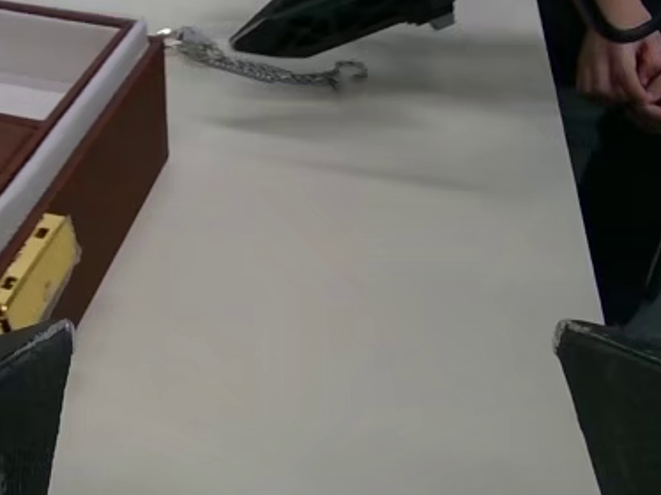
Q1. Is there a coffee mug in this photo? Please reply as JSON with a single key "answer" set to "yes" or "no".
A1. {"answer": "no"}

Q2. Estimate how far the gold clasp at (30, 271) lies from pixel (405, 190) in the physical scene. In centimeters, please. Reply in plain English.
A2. Pixel (405, 190) and the gold clasp at (30, 271) sit about 15.4 cm from each other.

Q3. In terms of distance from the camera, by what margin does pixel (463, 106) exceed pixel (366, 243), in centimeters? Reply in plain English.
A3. Measured from the camera, pixel (463, 106) sits behind pixel (366, 243) by 7.2 cm.

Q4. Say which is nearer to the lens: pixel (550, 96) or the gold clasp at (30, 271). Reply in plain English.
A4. Of pixel (550, 96) and the gold clasp at (30, 271), the shallower in depth is the gold clasp at (30, 271).

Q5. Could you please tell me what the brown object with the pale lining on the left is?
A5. An open box

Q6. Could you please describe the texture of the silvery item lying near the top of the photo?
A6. It is made up of many small metal links.

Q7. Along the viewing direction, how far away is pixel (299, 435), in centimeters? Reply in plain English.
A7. In camera coordinates, pixel (299, 435) has a depth of 18.7 cm.

